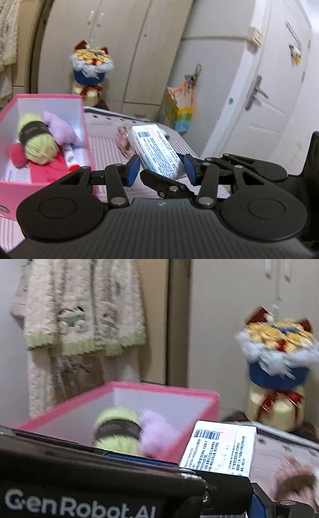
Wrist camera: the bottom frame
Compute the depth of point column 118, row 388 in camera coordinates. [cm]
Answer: 53.7 cm
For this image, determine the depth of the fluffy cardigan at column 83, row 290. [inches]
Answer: 44.1 in
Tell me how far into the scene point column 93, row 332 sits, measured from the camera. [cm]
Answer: 118.0 cm
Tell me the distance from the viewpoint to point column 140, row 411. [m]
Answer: 0.525 m
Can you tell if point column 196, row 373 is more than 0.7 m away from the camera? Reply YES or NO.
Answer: YES
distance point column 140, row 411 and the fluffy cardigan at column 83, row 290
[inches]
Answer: 31.1 in
